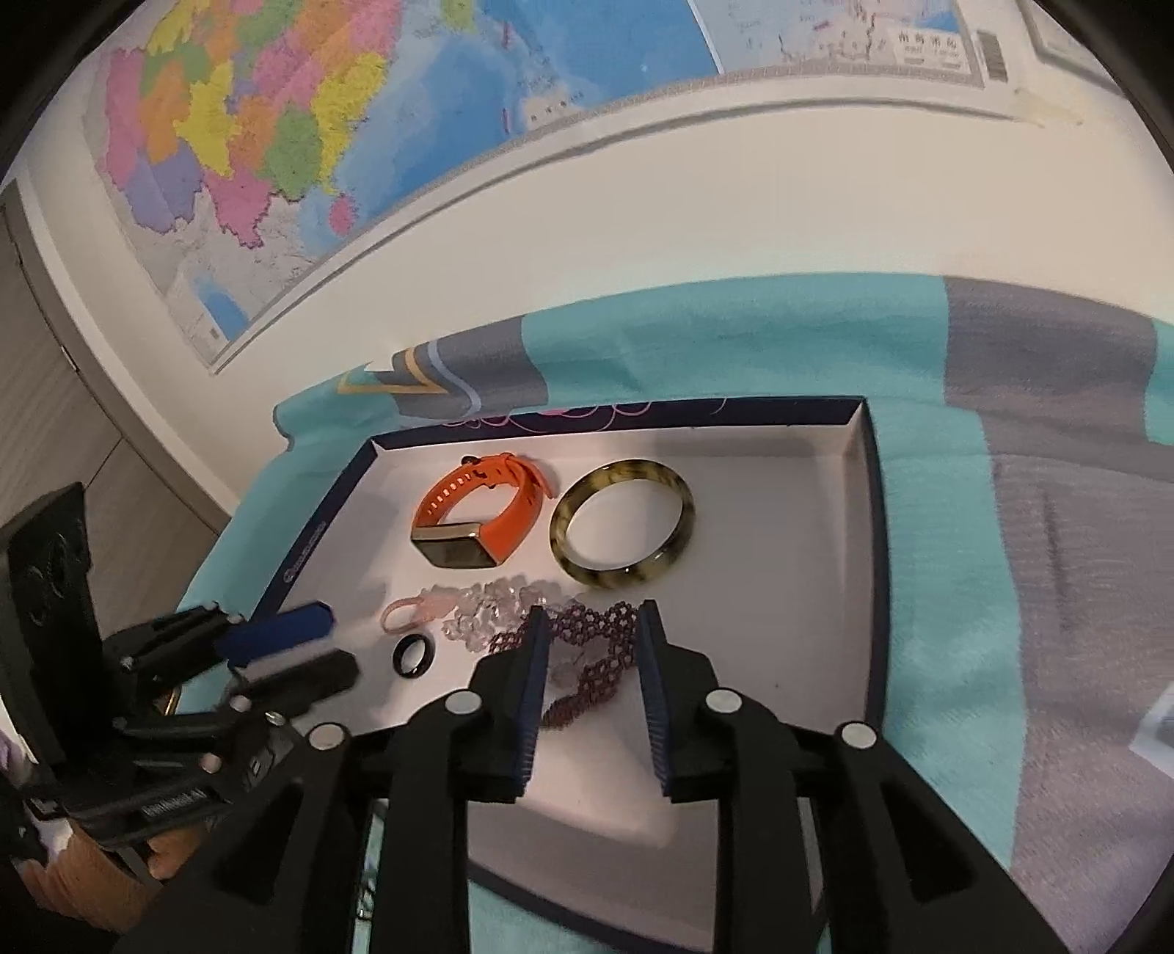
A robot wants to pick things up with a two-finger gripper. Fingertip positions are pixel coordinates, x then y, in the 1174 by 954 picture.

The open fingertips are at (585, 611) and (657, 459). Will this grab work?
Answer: No

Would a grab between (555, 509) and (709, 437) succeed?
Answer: No

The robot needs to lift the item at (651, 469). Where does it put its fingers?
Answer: [[539, 561], [712, 492]]

